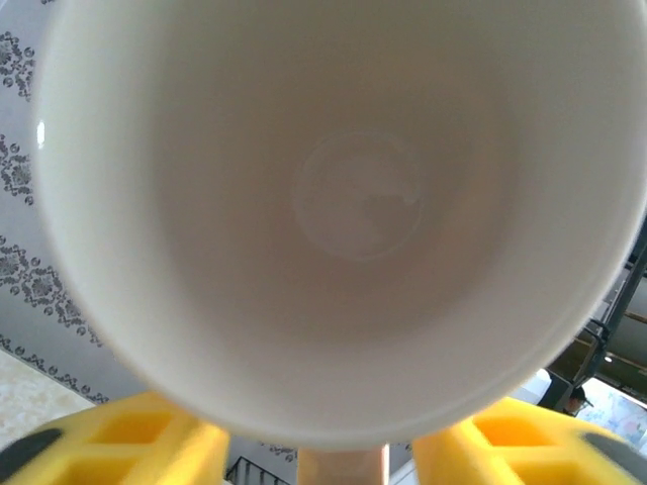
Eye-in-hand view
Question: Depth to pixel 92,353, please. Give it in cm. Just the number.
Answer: 64.7

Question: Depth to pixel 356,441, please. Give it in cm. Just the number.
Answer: 4.8

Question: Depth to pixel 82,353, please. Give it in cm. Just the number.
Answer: 64.5

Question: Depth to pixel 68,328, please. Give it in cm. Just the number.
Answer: 64.0

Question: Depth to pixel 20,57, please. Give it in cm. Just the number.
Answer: 60.3

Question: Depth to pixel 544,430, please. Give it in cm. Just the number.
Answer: 6.6

